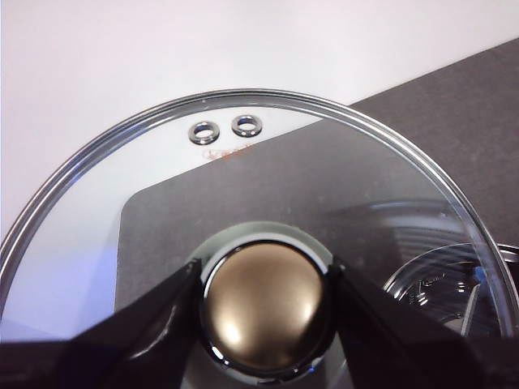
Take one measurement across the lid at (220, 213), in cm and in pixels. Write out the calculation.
Real size ≈ 20.1 cm
Opposite edges: (20, 216), (475, 211)
Apparent size = √((475 − 20)² + (216 − 211)²) = 455 px
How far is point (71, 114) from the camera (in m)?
0.684
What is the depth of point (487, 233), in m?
0.171
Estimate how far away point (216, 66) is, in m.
0.674
